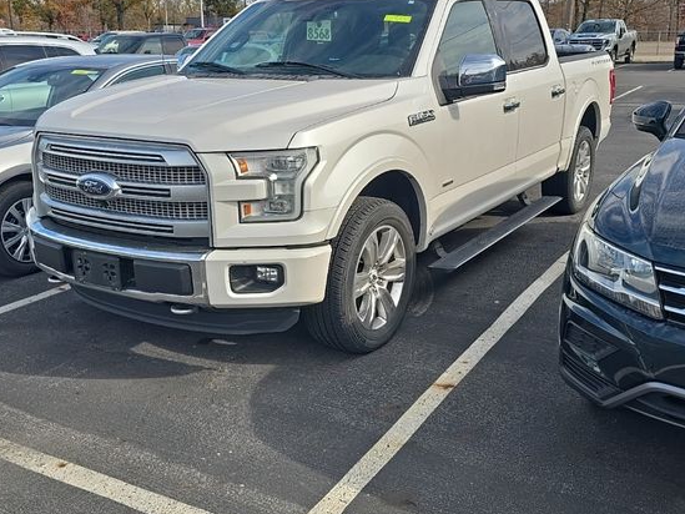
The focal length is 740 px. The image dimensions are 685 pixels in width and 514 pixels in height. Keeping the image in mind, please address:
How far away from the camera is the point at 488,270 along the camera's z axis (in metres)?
5.49

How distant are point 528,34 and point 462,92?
1.74 metres

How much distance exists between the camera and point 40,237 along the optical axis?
3971mm

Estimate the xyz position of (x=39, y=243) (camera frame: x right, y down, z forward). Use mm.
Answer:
(-1630, -71, 3988)

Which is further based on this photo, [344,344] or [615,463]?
[344,344]

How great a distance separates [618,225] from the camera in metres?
2.90

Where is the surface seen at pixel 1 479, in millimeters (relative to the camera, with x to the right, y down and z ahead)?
(-1387, 906, 3039)

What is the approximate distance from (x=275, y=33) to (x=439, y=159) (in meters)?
1.52

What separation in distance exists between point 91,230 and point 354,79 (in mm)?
1697

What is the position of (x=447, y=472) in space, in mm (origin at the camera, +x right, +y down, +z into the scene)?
(427, 876, 3028)

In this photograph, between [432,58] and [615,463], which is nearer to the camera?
[615,463]

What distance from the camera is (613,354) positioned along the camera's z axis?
272 cm

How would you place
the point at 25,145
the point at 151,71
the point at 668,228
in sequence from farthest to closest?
1. the point at 151,71
2. the point at 25,145
3. the point at 668,228

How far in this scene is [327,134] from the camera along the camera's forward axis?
3533 millimetres

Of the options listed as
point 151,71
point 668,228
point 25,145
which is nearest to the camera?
point 668,228

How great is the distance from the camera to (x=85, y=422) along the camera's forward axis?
11.4 feet

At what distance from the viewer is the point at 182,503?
286 centimetres

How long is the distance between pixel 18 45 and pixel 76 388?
676 cm

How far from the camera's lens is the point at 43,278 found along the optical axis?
5.51 m

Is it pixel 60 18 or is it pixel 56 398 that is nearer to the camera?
pixel 56 398

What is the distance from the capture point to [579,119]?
664cm

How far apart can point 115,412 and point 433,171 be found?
220 centimetres

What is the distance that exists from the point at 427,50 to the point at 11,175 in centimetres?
311
